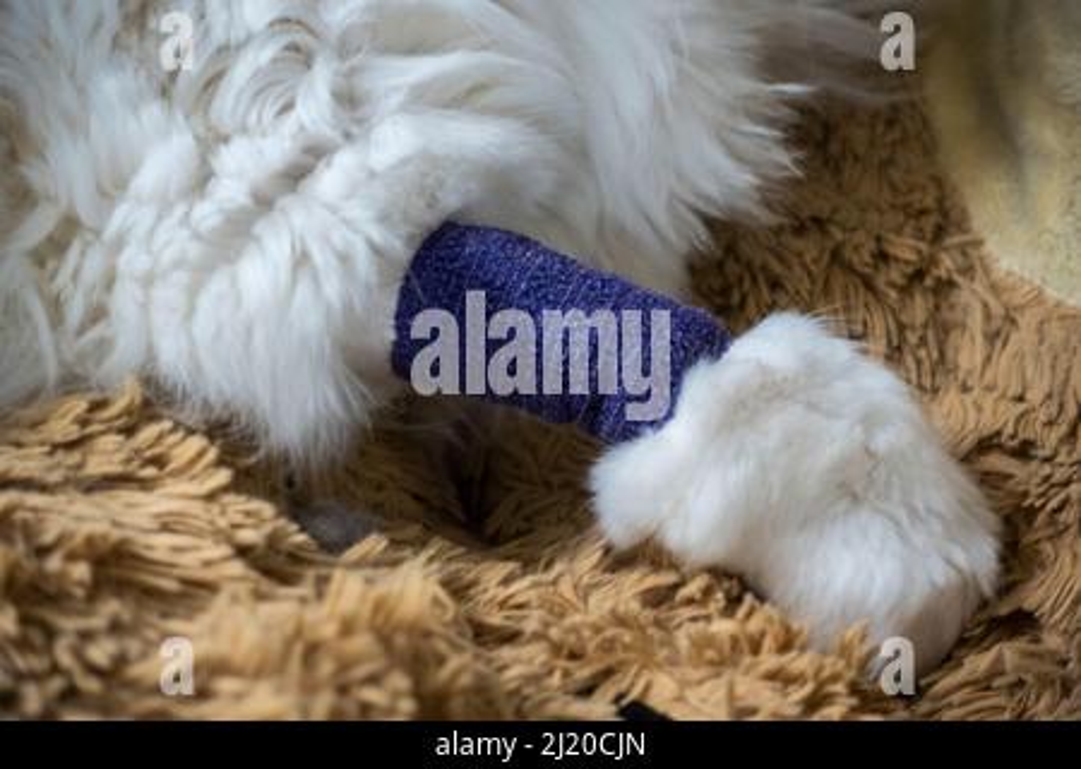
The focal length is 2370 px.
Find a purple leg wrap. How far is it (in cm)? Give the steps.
Location: (544, 335)
Edges: (399, 296), (719, 356)
Size in the image = sqrt((719 - 399)^2 + (356 - 296)^2) = 326 px
Real size ≈ 6.0 cm
Depth = focal length * real size / size in the image = 2370 * 6.0 / 326 = 43.6 cm
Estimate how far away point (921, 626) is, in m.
0.420
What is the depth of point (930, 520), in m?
0.424
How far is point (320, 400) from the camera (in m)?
0.434
